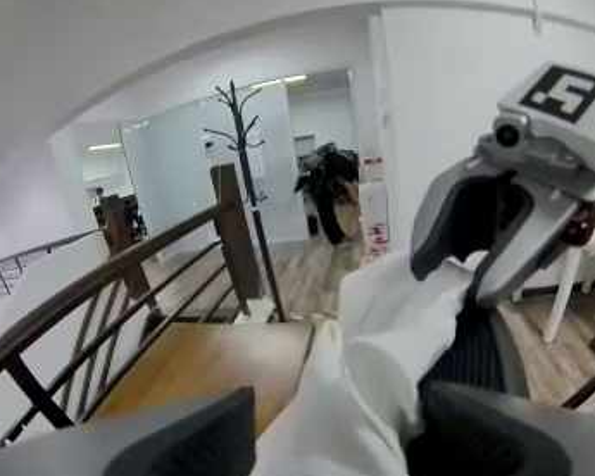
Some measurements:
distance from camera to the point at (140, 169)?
13 ft
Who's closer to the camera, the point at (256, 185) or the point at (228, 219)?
the point at (228, 219)
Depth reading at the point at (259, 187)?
13 ft
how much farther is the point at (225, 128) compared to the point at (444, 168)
7 ft
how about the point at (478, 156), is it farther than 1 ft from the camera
no
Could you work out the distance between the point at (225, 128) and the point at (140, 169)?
5 ft
